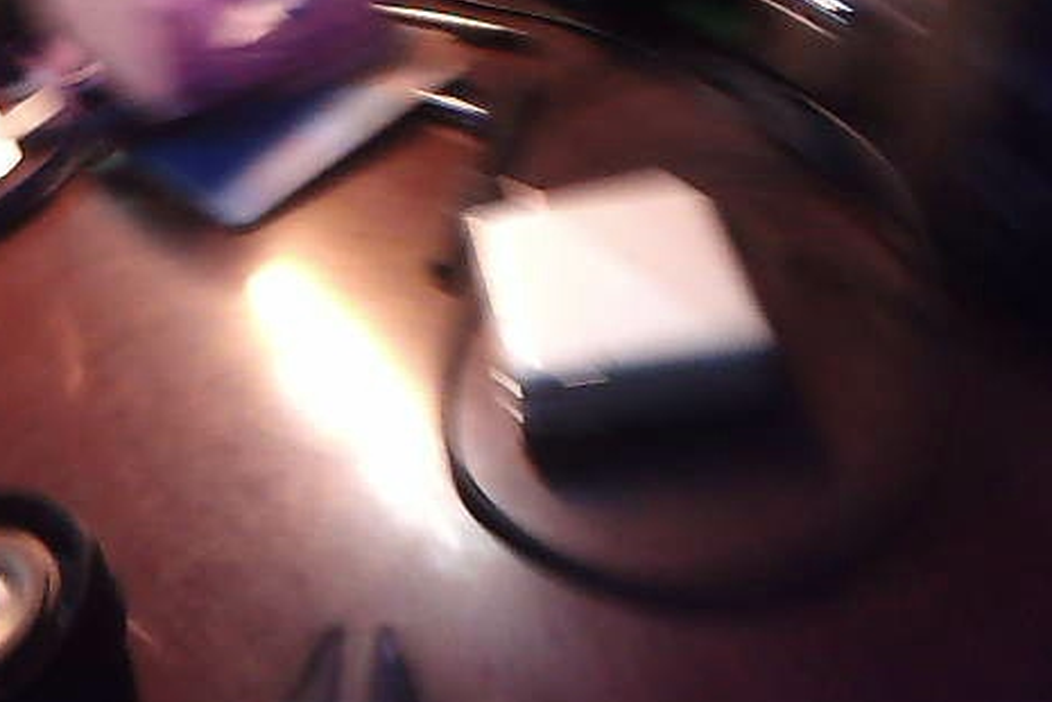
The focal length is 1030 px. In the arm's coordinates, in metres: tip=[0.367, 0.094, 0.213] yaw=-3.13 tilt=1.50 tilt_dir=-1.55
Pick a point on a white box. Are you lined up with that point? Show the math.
White box: at (623, 297)
Spot straight below the gripper: below the picture
Error right in the picture ~ 0.045 m
Error up in the picture ~ 0.200 m
Picture right, in the arm's axes = (cos(yaw), sin(yaw)) = (cos(-3.13), sin(-3.13)) = (-1.000, -0.012)
Picture up, in the arm's axes = (-sin(yaw), cos(yaw)) = (0.012, -1.000)
Move = error right * picture right + error up * picture up = 0.045 * (-1.000, -0.012) + 0.200 * (0.012, -1.000) = (-0.043, -0.201) m
Target = tip + move = (0.367, 0.094) + (-0.043, -0.201) = (0.324, -0.107) m
Length of the move = sqrt((-0.043)**2 + (-0.201)**2) = 0.206 m
Lined up (within 0.02 m)? 0.206 >= 0.02, so no
